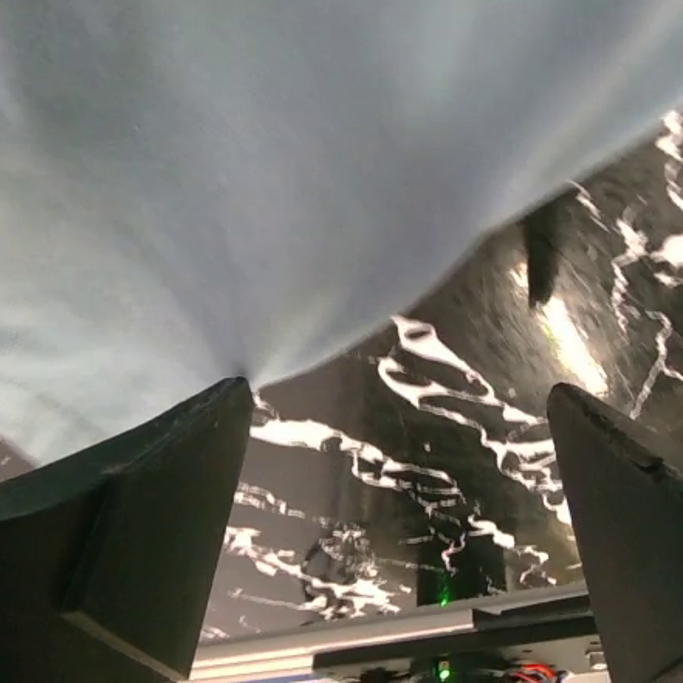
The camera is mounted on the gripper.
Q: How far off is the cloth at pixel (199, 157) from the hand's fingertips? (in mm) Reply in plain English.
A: That's about 71 mm.
